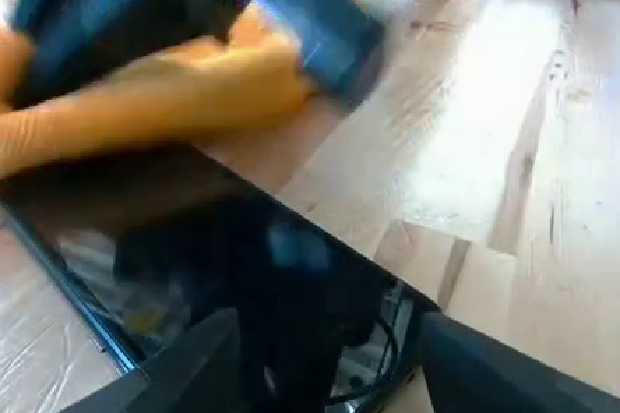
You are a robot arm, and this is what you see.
(1) how far r the fingers from the dark phone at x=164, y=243
Solution: 6.2 centimeters
